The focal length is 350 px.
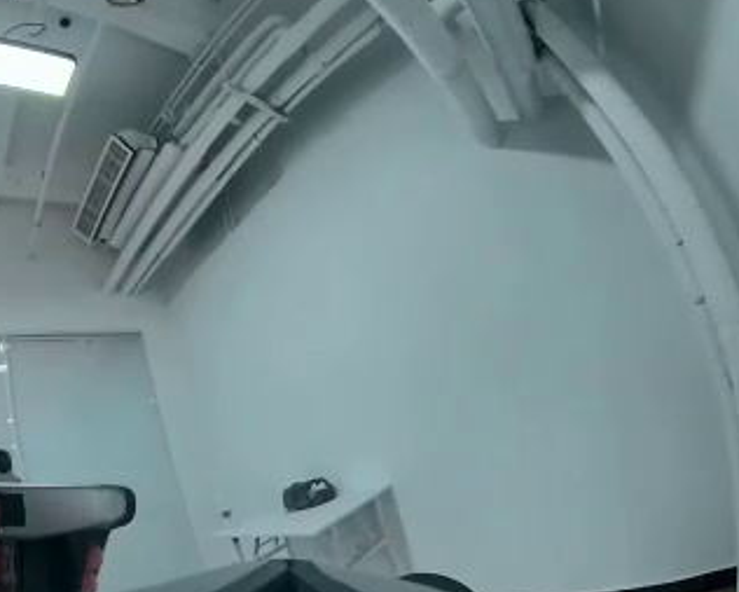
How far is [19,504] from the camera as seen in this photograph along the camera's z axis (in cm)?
10.8

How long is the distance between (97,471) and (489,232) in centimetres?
287.8

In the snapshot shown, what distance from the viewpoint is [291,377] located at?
2.064 m

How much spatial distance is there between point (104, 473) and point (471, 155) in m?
3.028

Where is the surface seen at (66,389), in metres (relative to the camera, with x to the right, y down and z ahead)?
(-2.210, 0.575, 1.956)

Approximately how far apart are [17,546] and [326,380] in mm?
1848

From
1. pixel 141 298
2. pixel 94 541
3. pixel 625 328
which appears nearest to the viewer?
pixel 94 541

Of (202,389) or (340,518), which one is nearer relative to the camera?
(340,518)

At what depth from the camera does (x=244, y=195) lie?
97.62 inches

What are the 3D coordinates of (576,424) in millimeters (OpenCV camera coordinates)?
(832, 458, 1269)

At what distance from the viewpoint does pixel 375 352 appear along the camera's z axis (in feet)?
5.848

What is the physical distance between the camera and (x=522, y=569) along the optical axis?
1242 millimetres

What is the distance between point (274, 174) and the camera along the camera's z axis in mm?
2320

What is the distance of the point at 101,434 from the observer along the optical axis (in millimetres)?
2015

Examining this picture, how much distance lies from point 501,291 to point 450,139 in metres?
0.762

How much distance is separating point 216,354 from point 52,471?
1490 mm

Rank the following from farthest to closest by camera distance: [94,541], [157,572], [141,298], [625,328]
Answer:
[141,298]
[157,572]
[625,328]
[94,541]

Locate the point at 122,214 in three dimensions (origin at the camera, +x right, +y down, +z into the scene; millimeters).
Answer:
(-1703, -673, 2200)

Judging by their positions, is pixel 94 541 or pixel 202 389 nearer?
pixel 94 541

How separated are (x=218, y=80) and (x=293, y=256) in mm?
1108

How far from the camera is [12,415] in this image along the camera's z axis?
1.567 meters

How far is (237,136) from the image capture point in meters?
2.002

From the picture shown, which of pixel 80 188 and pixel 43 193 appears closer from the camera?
pixel 43 193
